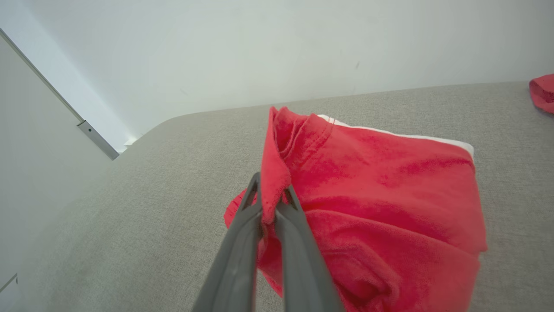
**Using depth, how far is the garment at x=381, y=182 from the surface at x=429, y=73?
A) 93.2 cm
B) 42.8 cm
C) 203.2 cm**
B)

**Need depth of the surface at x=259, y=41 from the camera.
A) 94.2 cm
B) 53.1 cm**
B)

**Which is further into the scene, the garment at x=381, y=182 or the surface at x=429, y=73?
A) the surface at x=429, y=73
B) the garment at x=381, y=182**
A)

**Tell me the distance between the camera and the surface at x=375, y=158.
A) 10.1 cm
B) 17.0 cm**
B)

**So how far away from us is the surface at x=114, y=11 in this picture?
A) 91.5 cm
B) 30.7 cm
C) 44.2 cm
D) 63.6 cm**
D)

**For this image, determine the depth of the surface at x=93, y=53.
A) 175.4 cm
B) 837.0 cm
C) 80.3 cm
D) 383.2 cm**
C)

